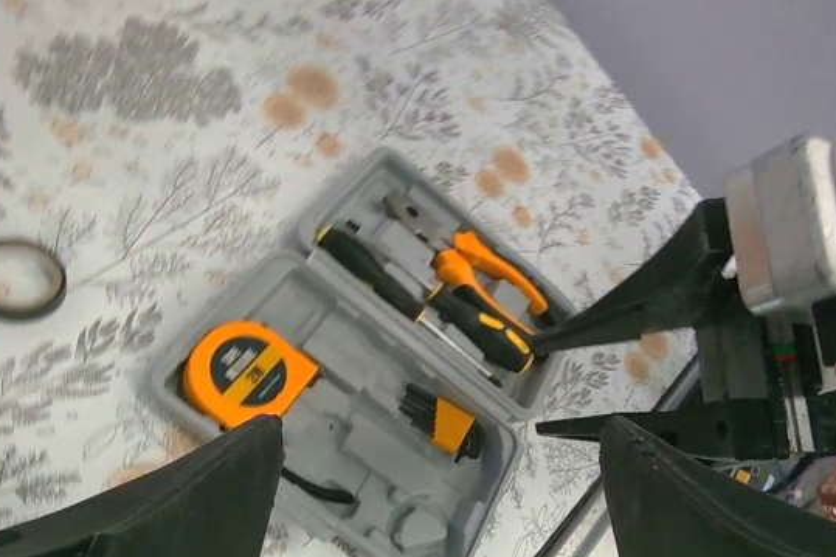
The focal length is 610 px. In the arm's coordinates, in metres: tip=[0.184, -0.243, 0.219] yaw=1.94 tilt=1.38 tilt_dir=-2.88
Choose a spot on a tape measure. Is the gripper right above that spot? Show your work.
Tape measure: at (244, 373)
Spot straight below the gripper: (243, 549)
Error right in the picture ≈ -0.020 m
Error up in the picture ≈ 0.085 m
Picture right, in the arm's axes = (cos(yaw), sin(yaw)) = (cos(1.94), sin(1.94)) = (-0.361, 0.933)
Picture up, in the arm's axes = (-sin(yaw), cos(yaw)) = (-0.933, -0.361)
Move = error right × picture right + error up × picture up = -0.020 × (-0.361, 0.933) + 0.085 × (-0.933, -0.361) = (-0.072, -0.049) m
Target = tip + move = (0.184, -0.243) + (-0.072, -0.049) = (0.112, -0.292) m
Distance to move = √((-0.072)² + (-0.049)²) = 0.087 m
Lined up (within 0.02 m)? 0.087 ≥ 0.02, so no
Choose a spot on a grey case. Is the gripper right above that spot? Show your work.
Grey case: at (421, 512)
Spot straight below the gripper: (243, 549)
Error right in the picture ≈ 0.095 m
Error up in the picture ≈ 0.027 m
Picture right, in the arm's axes = (cos(yaw), sin(yaw)) = (cos(1.94), sin(1.94)) = (-0.361, 0.933)
Picture up, in the arm's axes = (-sin(yaw), cos(yaw)) = (-0.933, -0.361)
Move = error right × picture right + error up × picture up = 0.095 × (-0.361, 0.933) + 0.027 × (-0.933, -0.361) = (-0.059, 0.079) m
Target = tip + move = (0.184, -0.243) + (-0.059, 0.079) = (0.125, -0.164) m
Distance to move = √((-0.059)² + 0.079²) = 0.099 m
Lined up (within 0.02 m)? 0.099 ≥ 0.02, so no
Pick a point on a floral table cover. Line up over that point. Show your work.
Floral table cover: at (151, 120)
Spot straight below the gripper: (243, 549)
Error right in the picture ≈ -0.099 m
Error up in the picture ≈ 0.253 m
Picture right, in the arm's axes = (cos(yaw), sin(yaw)) = (cos(1.94), sin(1.94)) = (-0.361, 0.933)
Picture up, in the arm's axes = (-sin(yaw), cos(yaw)) = (-0.933, -0.361)
Move = error right × picture right + error up × picture up = -0.099 × (-0.361, 0.933) + 0.253 × (-0.933, -0.361) = (-0.200, -0.184) m
Target = tip + move = (0.184, -0.243) + (-0.200, -0.184) = (-0.016, -0.427) m
Distance to move = √((-0.200)² + (-0.184)²) = 0.272 m
Lined up before moving (within 0.02 m)? 0.272 ≥ 0.02, so no
